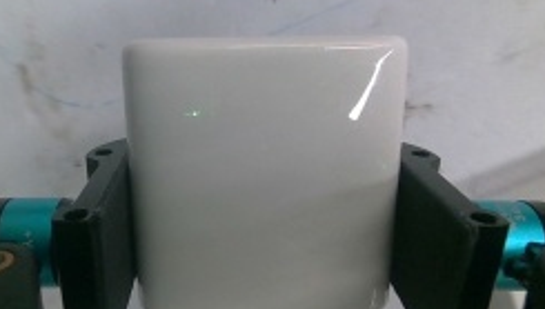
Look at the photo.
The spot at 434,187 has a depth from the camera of 8.5 centimetres.
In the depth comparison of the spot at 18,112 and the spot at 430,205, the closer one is the spot at 430,205.
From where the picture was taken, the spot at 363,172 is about 8.8 centimetres away.
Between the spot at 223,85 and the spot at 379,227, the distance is 3.9 centimetres.
